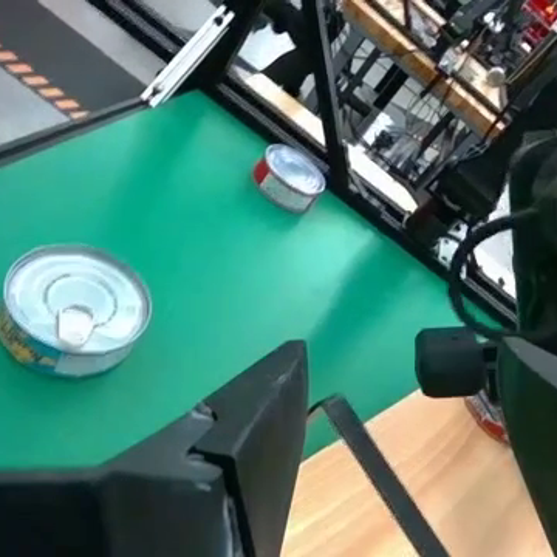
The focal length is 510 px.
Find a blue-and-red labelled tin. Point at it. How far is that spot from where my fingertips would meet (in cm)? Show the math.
Where the fingertips would meet: at (397, 366), depth ≈ 10.9 cm
Blue-and-red labelled tin: at (288, 178), depth ≈ 58.1 cm
Ahead = object depth − fingertip depth = 58.1 − 10.9 = 47.2 cm
Right of the fingertips ≈ -7.9 cm
Down from the fingertips ≈ -13.5 cm
Straight-line distance = √(ahead² + right² + down²) = √(47.2² + (-7.9)² + (-13.5)²) = 49.7 cm
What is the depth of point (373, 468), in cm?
17.3
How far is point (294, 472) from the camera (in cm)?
9.4
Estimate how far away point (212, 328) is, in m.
0.41
